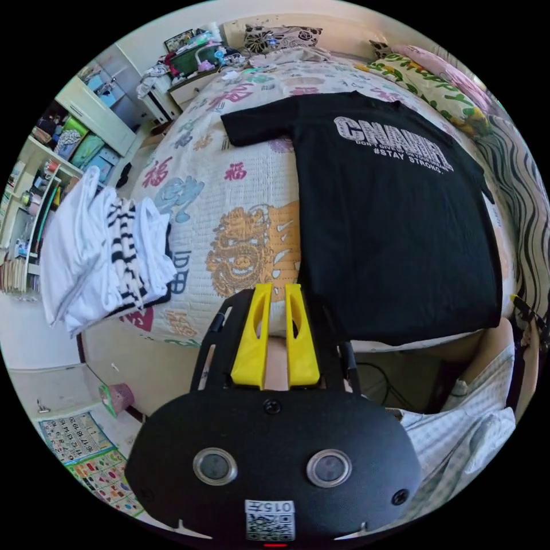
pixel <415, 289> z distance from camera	20.4 cm
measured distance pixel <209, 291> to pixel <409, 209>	37.4 cm
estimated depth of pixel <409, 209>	21.4 cm
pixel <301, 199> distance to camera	23.7 cm
